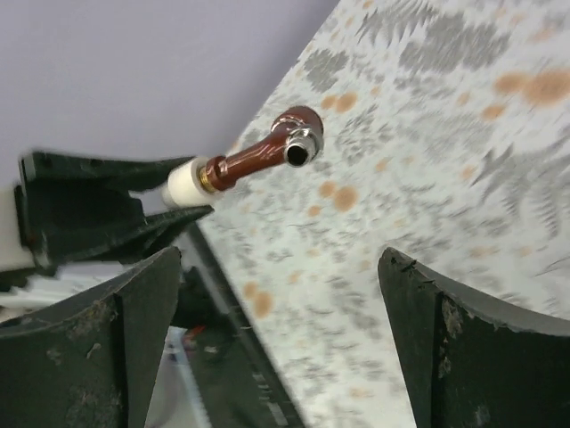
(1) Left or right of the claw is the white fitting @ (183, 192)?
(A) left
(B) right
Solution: A
